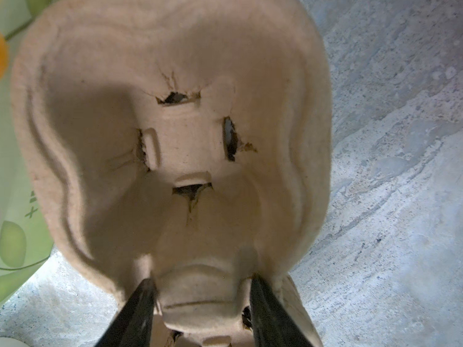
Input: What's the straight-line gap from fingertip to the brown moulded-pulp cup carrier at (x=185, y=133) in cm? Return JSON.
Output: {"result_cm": 7.0}
